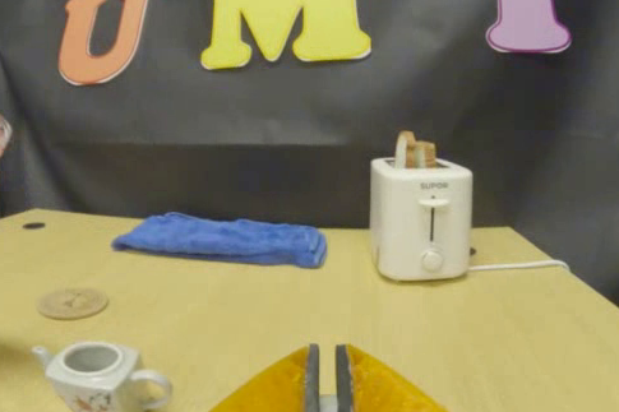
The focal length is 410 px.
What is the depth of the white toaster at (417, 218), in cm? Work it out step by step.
Real span ≈ 13.5 cm
Edge pixels: (370, 218), (470, 218)
Span in the image = 470 − 370 = 100 px
Depth = focal length × real span / span in the image = 410 × 13.5 / 100 = 55.4 cm
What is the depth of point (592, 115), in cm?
62.4
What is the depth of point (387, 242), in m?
0.54
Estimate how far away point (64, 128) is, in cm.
86.7
